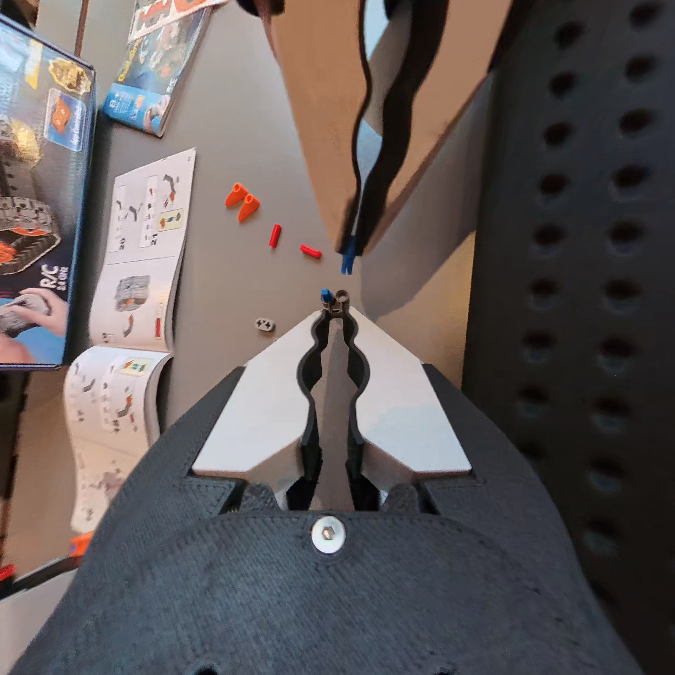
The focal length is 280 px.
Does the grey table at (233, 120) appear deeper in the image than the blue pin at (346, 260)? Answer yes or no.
Yes
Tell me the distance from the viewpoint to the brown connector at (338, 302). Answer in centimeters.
15.0 centimeters
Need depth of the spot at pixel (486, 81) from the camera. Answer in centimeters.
15.2 centimeters
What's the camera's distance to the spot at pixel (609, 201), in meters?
0.108 meters
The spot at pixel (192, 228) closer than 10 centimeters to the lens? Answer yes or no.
No
